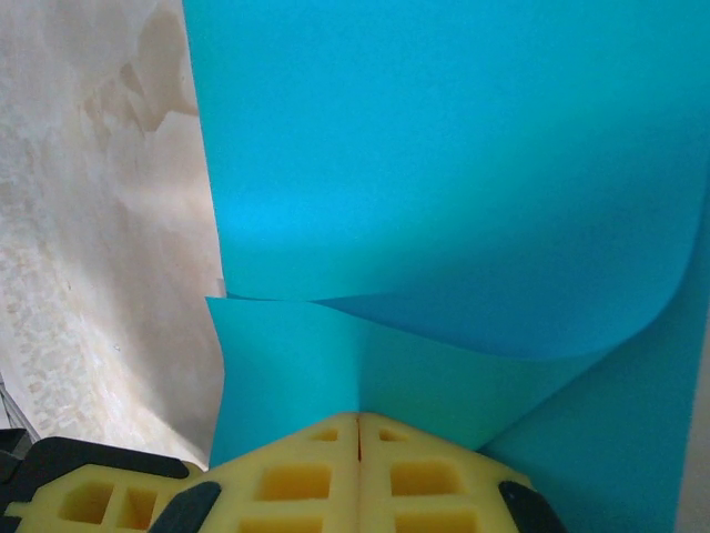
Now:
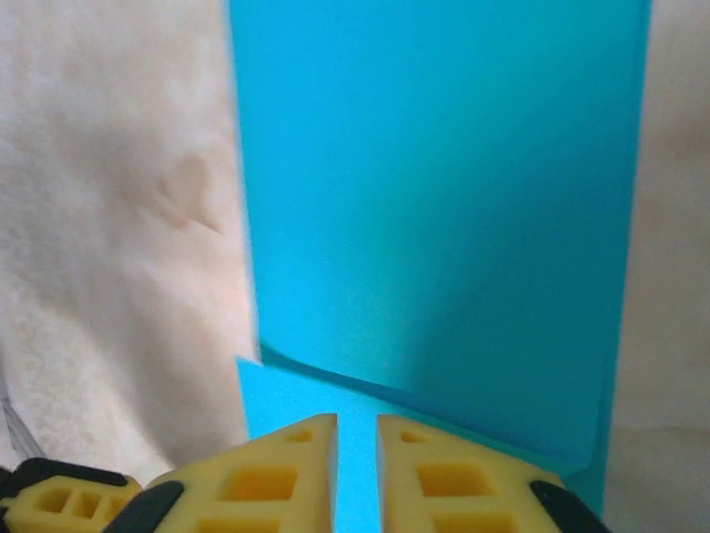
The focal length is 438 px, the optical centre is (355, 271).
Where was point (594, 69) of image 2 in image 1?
out of view
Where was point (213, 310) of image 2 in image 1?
[200, 231]
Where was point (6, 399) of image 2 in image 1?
out of view
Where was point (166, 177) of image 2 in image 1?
[133, 61]
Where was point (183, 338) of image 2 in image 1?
[166, 278]
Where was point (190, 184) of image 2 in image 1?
[161, 61]
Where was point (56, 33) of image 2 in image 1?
out of view
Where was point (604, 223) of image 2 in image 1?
out of view
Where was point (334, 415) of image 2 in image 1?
moved
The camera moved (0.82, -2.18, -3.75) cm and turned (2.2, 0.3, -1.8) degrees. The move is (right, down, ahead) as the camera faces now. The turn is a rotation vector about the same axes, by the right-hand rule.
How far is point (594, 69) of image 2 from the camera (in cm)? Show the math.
Match in image 1: out of view, so can't triangulate
Estimated depth ≈ 6.5 cm
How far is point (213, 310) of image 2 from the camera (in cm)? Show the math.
Match in image 1: (200, 231)
Lens distortion: small
With the camera's turn undone = (200, 231) rotated by (-2.2, -0.3, 1.8) degrees = (199, 243)
Parallax in y = 243 − 310 = -67 px
Pixels from centre = 243 − 271 = -28 px
Depth = (focal length × move down − pixels from centre × move ahead) / parallax = (438 × (-2.18) − (-28) × (-3.75)) / (-67) = (-954.84 − 105) / (-67) = -1059.84 / (-67) = 15.8 cm
